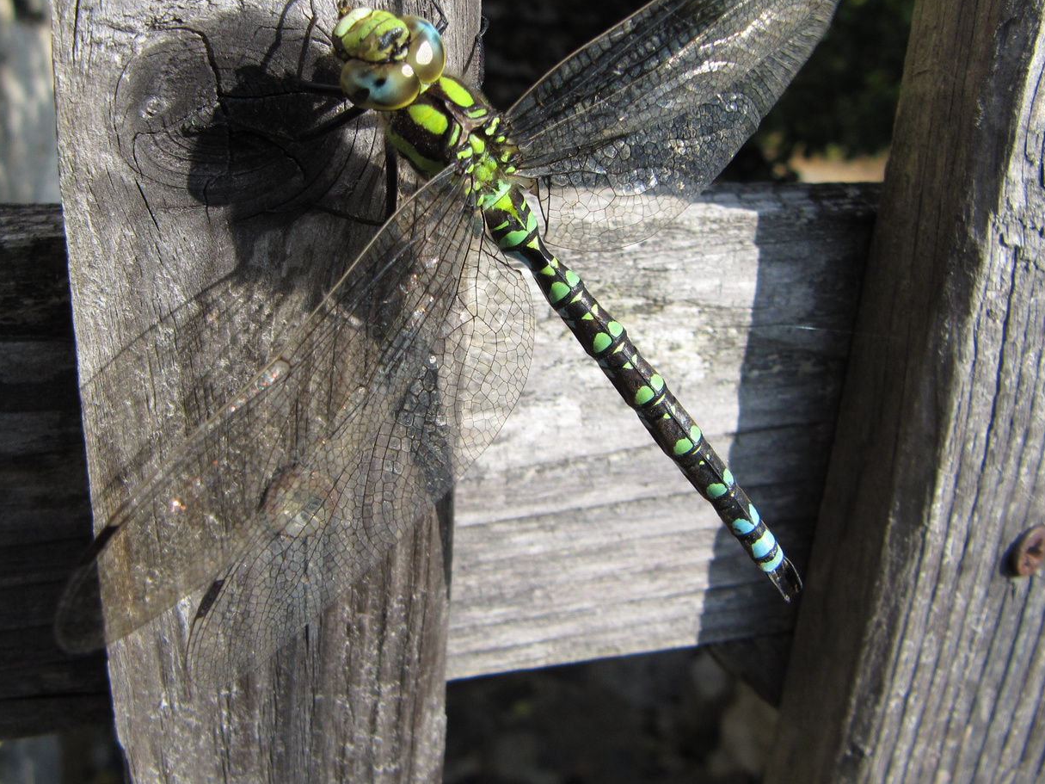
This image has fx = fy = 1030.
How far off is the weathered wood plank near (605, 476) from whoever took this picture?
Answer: Looks like 11.2 centimeters.
